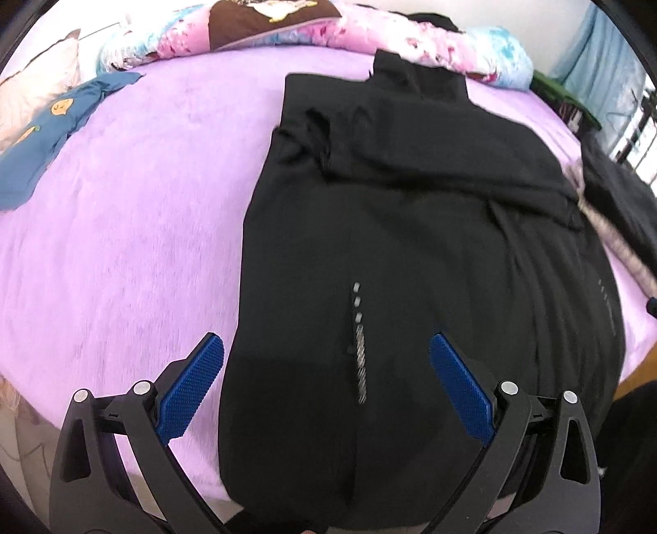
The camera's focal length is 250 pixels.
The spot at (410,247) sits 21.4 cm from the camera.
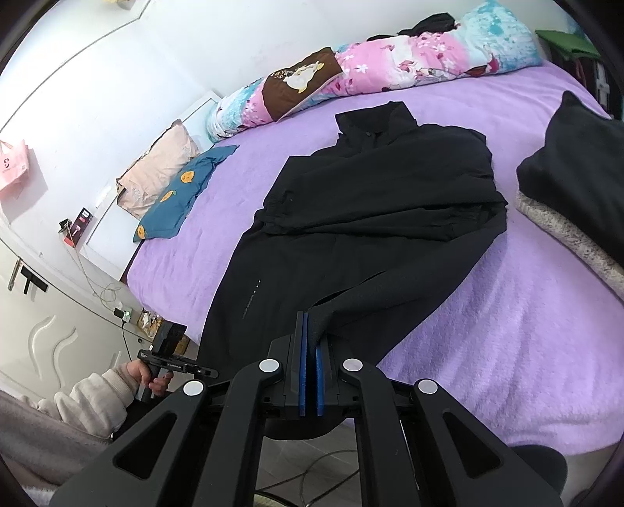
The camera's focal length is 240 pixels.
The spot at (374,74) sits 71.0 cm from the camera.
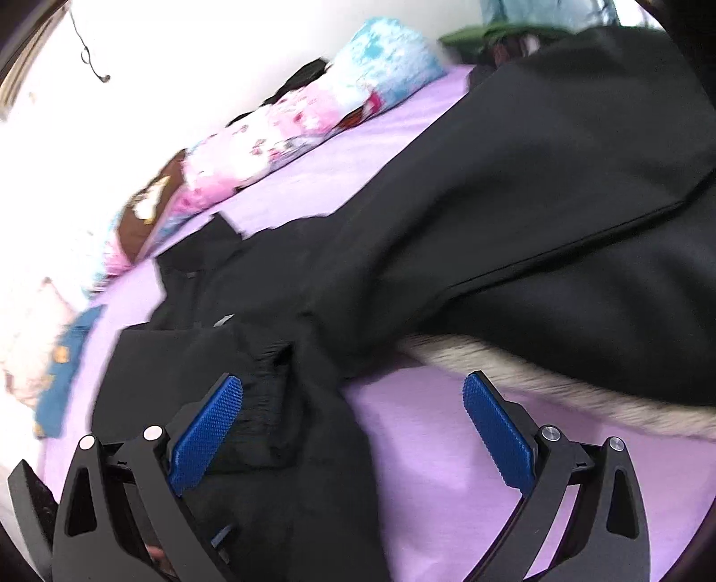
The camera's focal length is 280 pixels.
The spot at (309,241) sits 30.5 cm from the camera.
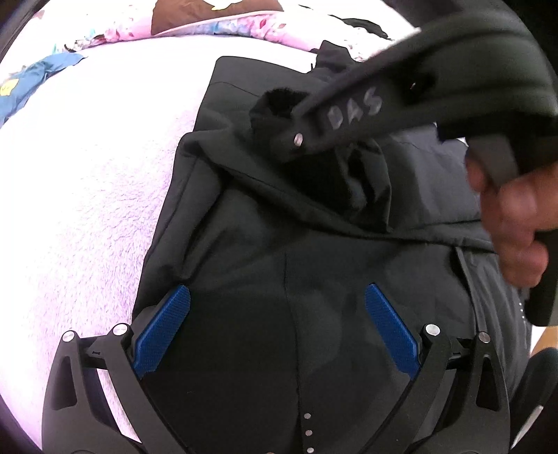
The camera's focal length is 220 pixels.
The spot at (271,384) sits 9.1 cm from the camera.
